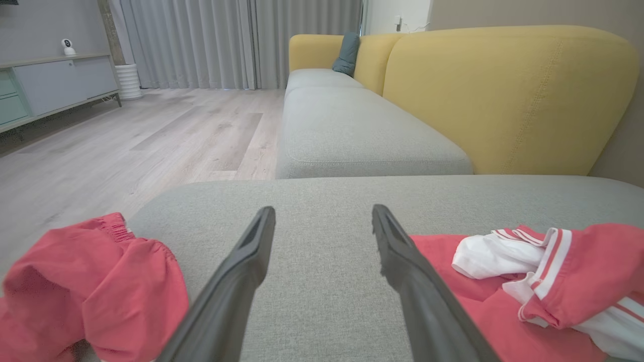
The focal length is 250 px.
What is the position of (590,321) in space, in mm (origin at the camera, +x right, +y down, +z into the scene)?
(232, 112, 197)

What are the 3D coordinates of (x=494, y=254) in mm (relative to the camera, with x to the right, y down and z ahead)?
(188, 68, 262)

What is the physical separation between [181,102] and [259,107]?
0.92 meters

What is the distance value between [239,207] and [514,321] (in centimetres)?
36.1

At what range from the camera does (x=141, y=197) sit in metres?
1.06

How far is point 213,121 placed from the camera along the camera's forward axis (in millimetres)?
2097

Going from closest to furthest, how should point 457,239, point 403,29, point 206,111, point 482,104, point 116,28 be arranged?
point 457,239
point 482,104
point 403,29
point 206,111
point 116,28

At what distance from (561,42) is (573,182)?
12.73 inches

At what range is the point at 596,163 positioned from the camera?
67.3cm

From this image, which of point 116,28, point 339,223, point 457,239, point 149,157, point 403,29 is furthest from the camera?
point 116,28

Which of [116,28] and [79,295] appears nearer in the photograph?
[79,295]

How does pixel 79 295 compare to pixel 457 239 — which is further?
pixel 457 239

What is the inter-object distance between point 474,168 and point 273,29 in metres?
3.43

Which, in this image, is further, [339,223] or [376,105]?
[376,105]

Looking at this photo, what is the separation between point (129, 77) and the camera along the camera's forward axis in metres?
2.64

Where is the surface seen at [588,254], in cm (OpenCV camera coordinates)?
(23.7, 5.5, 20.6)

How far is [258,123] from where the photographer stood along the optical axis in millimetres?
2064

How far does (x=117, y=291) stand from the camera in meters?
0.18

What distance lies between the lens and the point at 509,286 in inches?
8.97

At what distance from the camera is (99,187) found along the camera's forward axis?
3.699 feet

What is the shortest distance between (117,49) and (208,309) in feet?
12.16

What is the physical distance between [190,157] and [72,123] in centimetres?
147.0

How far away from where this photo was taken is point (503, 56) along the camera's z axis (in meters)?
0.64
